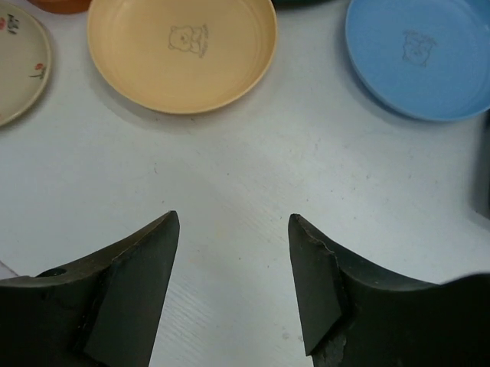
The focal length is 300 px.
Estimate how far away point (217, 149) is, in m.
0.317
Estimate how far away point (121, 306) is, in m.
0.080
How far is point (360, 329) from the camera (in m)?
0.063
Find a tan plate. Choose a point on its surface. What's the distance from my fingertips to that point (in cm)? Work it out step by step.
Where the fingertips would meet: pixel (232, 221), depth ≈ 14.9 cm
Tan plate: pixel (181, 50), depth ≈ 33.7 cm
Ahead = object depth − fingertip depth = 33.7 − 14.9 = 18.8 cm
Right of the fingertips ≈ -6.5 cm
Down from the fingertips ≈ -17.3 cm
Straight-line distance = √(ahead² + right² + down²) = √(18.8² + (-6.5)² + (-17.3)²) = 26.4 cm
